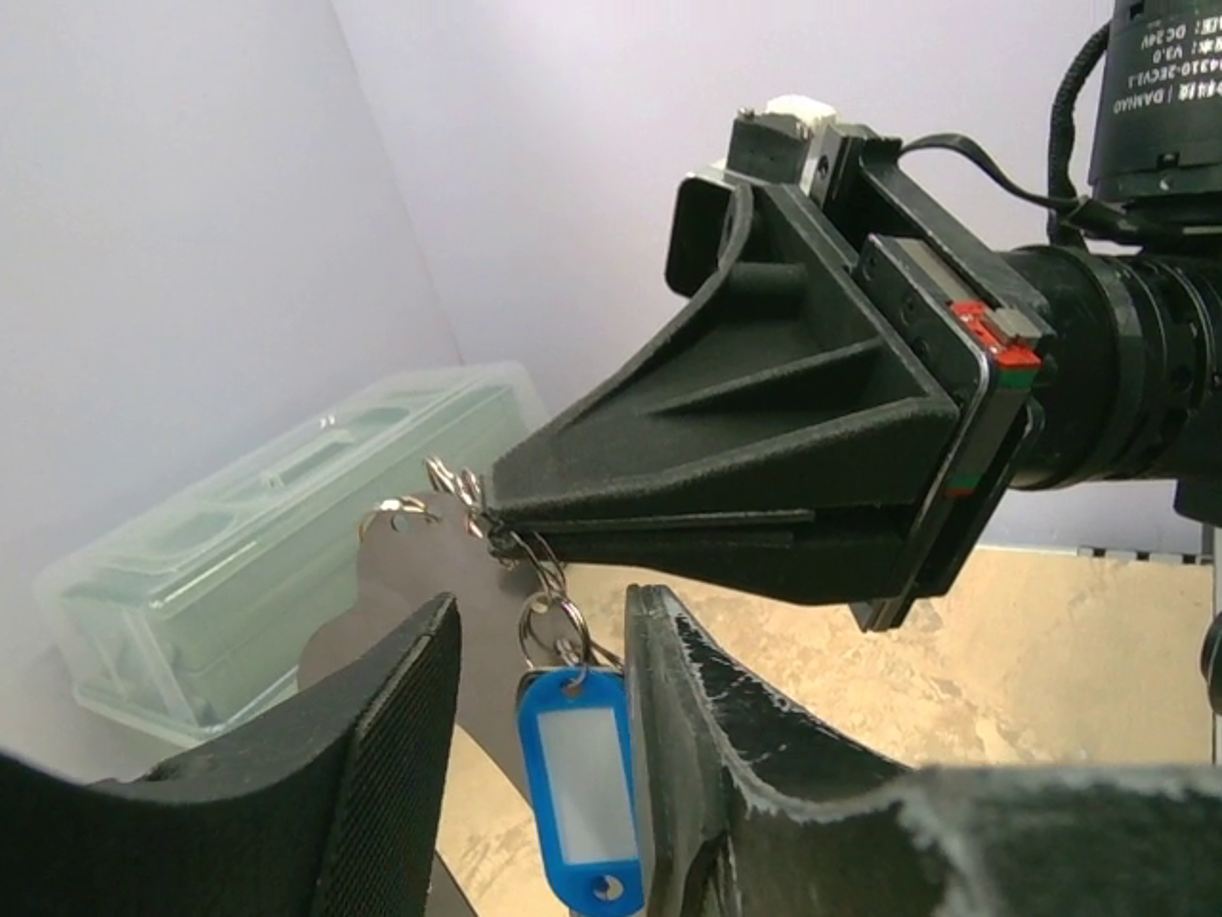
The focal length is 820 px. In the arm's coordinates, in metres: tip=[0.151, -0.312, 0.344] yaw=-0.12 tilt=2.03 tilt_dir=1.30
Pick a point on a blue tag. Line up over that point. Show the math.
Blue tag: pixel (575, 702)
Spot straight below the gripper: (552, 600)
Offset right in the image ≈ -0.001 m
Offset up in the image ≈ -0.007 m
Image right, in the arm's axes = (cos(yaw), sin(yaw)) = (cos(-0.12), sin(-0.12)) = (0.993, -0.120)
Image up, in the arm's axes = (-sin(yaw), cos(yaw)) = (0.120, 0.993)
Move = offset right * image right + offset up * image up = -0.001 * (0.993, -0.120) + (-0.007) * (0.120, 0.993) = (-0.002, -0.007) m
New position = tip + move = (0.151, -0.312) + (-0.002, -0.007) = (0.149, -0.319) m
Length of the move = sqrt((-0.002)^2 + (-0.007)^2) = 0.007 m
Already lined up (within 0.02 m)? 0.007 < 0.02, so yes
